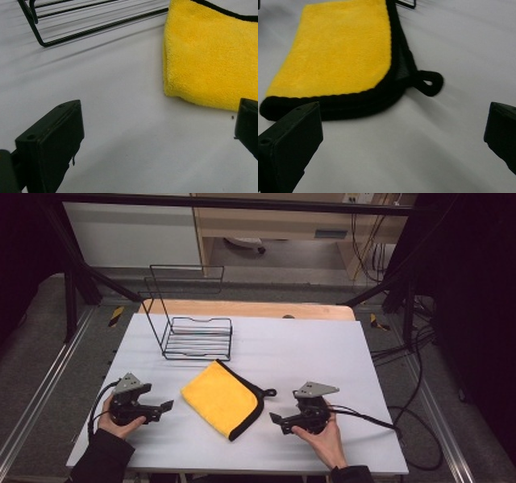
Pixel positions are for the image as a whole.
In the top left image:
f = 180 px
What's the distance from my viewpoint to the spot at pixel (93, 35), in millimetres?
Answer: 205
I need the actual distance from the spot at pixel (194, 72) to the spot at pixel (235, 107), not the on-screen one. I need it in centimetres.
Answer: 4.6
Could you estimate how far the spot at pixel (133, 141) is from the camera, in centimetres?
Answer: 13.2
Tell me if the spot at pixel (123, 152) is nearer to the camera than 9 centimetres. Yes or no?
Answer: no
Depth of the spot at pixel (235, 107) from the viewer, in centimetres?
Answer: 14.6
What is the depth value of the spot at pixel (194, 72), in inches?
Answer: 6.2
